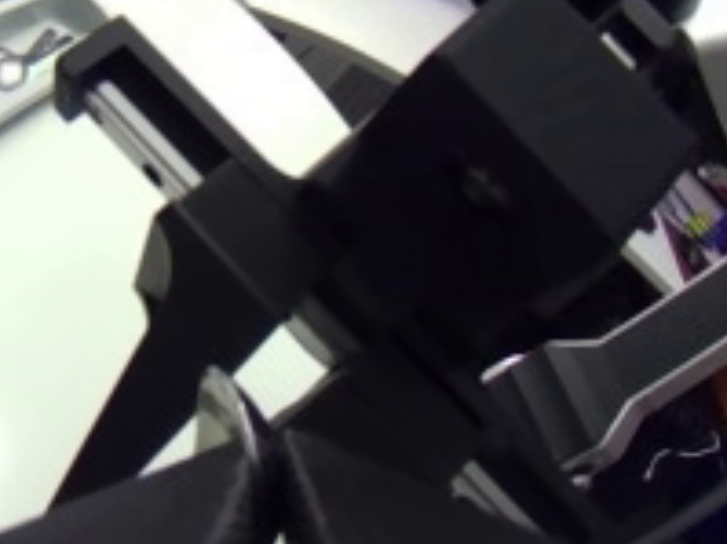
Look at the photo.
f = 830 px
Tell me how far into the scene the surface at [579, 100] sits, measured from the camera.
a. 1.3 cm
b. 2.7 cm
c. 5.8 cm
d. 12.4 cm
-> d
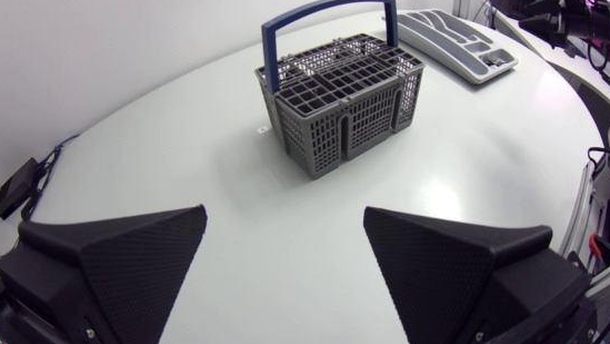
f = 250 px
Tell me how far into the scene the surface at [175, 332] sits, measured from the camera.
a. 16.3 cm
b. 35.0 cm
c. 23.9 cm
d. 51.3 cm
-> c
